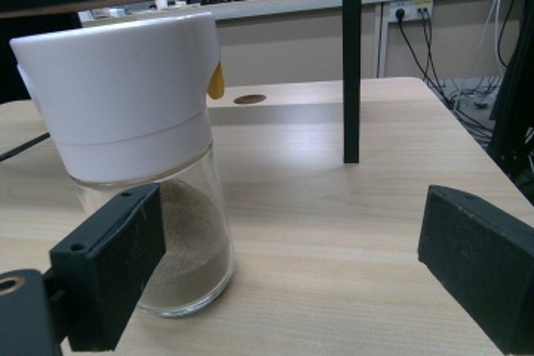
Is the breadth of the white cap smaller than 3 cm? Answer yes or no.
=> No
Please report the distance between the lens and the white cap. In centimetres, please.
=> Roughly 9.3 cm
